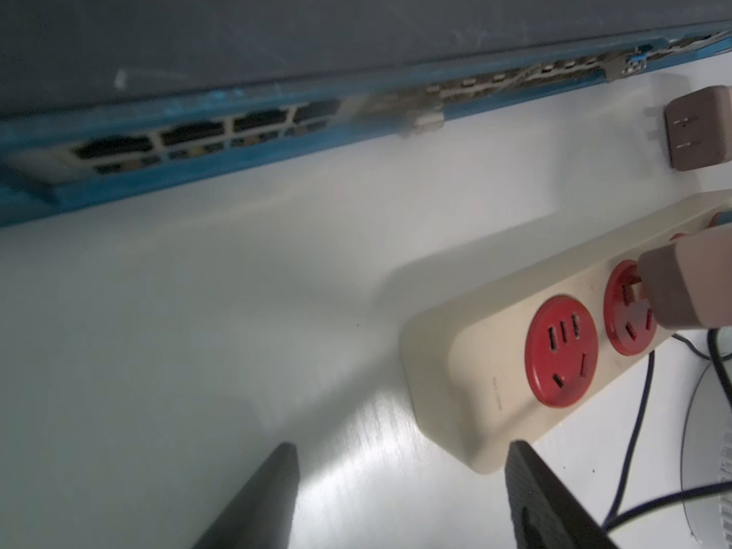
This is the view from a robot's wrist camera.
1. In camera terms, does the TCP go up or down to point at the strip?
Up
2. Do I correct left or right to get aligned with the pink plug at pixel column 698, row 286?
Right
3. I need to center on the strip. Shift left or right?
Right
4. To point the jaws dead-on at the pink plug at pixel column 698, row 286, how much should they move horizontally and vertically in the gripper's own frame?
Right 9.6 cm, up 3.1 cm
